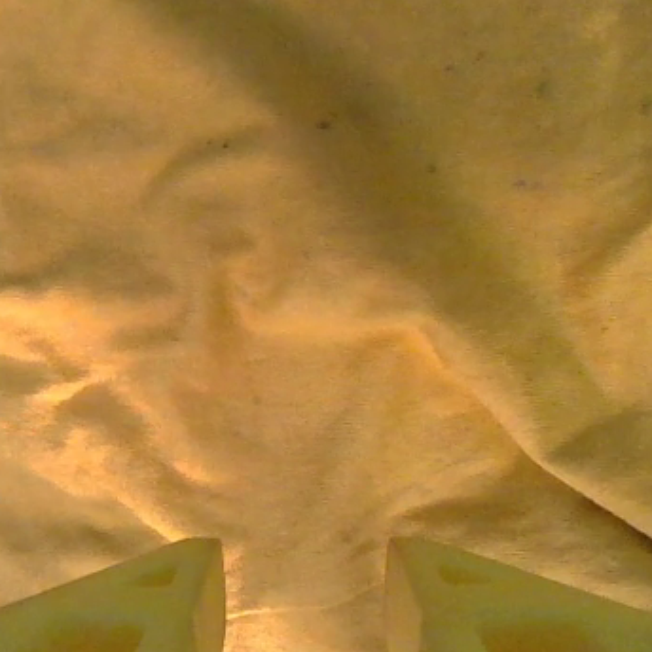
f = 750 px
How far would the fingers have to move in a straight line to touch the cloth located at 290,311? 0.084 m.
